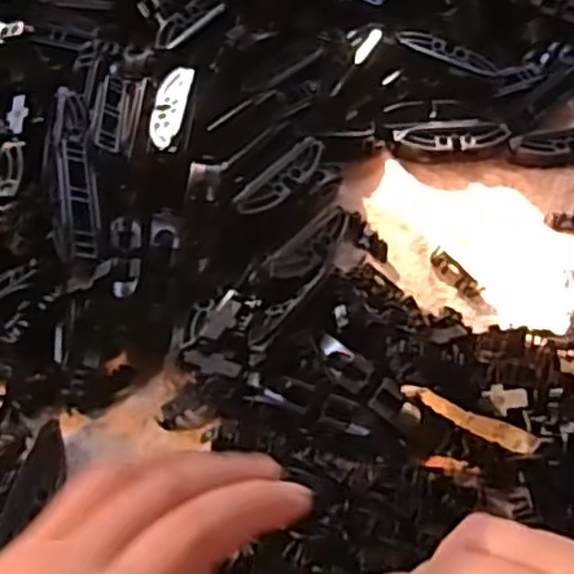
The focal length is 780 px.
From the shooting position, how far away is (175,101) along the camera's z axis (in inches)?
17.46

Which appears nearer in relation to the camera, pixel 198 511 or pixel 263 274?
pixel 198 511

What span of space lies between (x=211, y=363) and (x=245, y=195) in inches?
3.94

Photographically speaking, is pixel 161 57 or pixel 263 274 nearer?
pixel 263 274

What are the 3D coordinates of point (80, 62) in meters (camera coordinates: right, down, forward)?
(-0.125, -0.136, 0.452)

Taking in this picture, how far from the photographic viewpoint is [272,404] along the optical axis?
0.361 meters

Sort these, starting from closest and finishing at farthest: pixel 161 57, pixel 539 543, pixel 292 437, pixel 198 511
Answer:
pixel 198 511 → pixel 539 543 → pixel 292 437 → pixel 161 57

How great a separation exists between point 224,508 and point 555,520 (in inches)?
7.02

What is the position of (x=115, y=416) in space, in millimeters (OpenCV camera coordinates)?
(-80, 59, 373)

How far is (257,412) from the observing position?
0.360 meters

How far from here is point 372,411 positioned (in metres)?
0.359

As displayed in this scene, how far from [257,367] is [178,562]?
0.158 meters

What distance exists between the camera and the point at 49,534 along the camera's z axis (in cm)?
23.2

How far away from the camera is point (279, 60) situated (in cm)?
49.4

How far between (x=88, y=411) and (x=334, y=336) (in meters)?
0.122

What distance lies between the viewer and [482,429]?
35.6 centimetres

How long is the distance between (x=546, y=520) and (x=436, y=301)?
0.117m

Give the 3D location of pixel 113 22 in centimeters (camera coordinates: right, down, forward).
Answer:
(-11.7, -17.8, 49.9)

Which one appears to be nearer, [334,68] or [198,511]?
[198,511]

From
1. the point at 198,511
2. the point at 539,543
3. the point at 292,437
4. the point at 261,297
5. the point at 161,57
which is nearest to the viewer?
the point at 198,511

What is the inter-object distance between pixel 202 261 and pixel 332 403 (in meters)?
0.098

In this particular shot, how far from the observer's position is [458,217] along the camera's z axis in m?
0.461

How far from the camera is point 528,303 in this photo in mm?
416
